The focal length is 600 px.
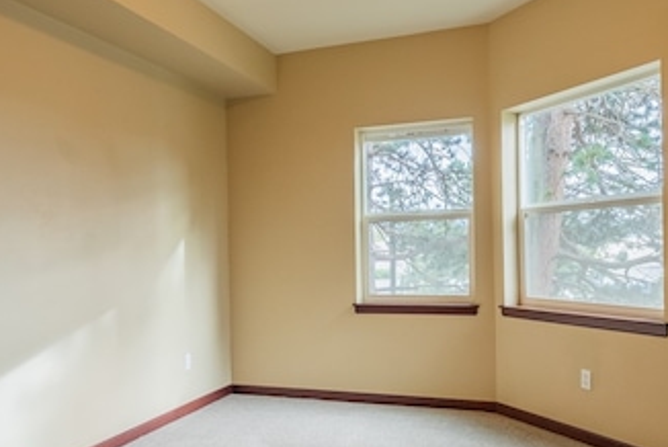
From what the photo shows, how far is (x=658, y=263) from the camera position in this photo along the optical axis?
10.1 feet

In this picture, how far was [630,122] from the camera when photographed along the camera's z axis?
10.7ft

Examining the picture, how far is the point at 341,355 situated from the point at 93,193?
2.09 metres

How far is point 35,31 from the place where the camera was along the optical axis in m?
2.93

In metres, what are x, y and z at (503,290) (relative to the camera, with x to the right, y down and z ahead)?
(1.10, 0.44, 3.93)

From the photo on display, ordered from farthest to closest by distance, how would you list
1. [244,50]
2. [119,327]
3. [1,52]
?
[244,50] → [119,327] → [1,52]

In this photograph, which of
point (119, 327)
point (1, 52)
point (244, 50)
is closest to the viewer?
point (1, 52)

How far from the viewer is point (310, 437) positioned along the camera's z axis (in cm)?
351

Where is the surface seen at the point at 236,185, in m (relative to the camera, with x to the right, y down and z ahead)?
(-0.76, -0.29, 4.65)

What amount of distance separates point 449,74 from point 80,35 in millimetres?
2335

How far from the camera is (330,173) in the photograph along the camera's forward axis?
441cm

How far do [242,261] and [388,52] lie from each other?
188 cm

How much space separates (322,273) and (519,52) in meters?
1.98

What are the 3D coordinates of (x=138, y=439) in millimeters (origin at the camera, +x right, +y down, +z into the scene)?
(-1171, 1295, 3491)

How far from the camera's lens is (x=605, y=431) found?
324cm

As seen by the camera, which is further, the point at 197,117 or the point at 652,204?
the point at 197,117

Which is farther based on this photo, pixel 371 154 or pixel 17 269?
pixel 371 154

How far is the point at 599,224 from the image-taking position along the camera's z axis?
3.41 meters

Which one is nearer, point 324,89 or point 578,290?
point 578,290

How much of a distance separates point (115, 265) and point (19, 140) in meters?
0.92

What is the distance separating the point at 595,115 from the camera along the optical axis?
3461 mm

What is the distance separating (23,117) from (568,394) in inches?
129

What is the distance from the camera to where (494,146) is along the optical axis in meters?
3.99
